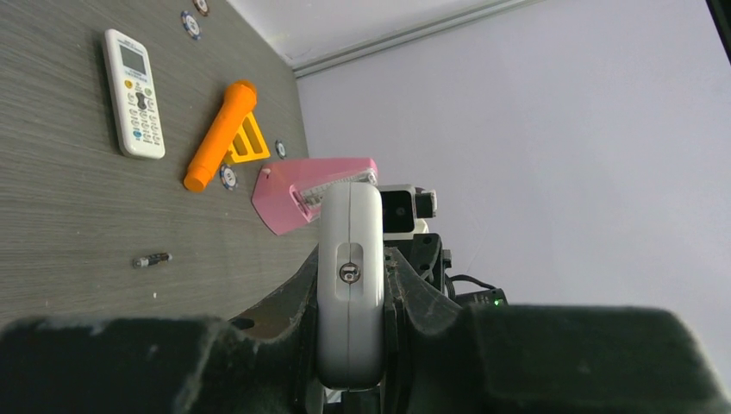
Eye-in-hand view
Q1. What's farther from the viewpoint: the dark battery seen at column 151, row 258 or the spot at pixel column 512, row 230?
A1. My answer is the spot at pixel column 512, row 230.

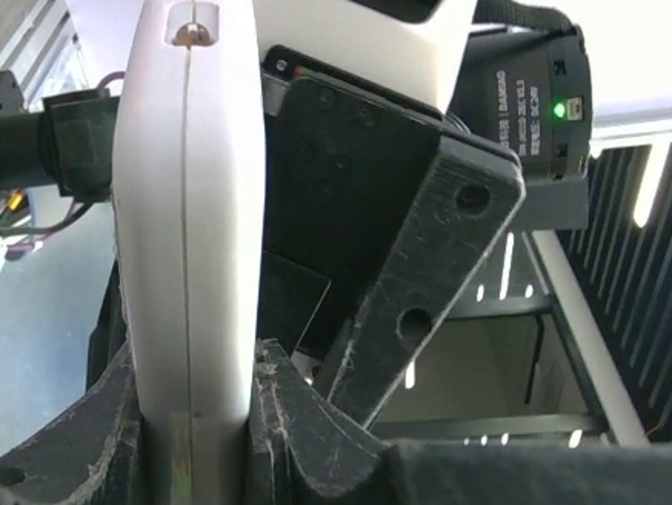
Q2. What's farther from the viewpoint: the spot at pixel column 528, row 388 or the spot at pixel column 88, row 259?
A2. My answer is the spot at pixel column 528, row 388.

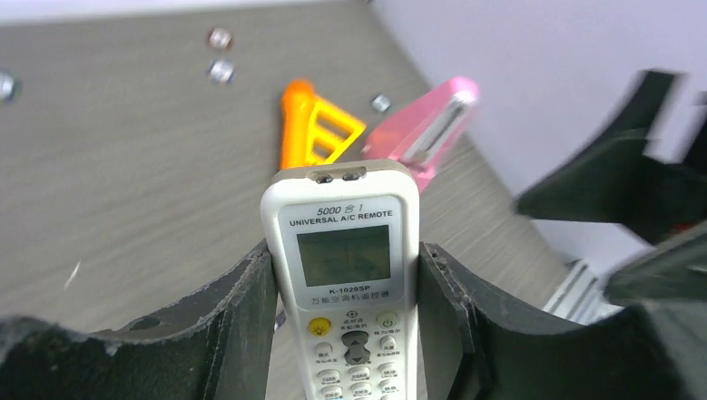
Q3. What's farther from the viewpoint: the white remote control seen at column 348, row 282 or the pink case seen at column 425, row 131?
A3. My answer is the pink case.

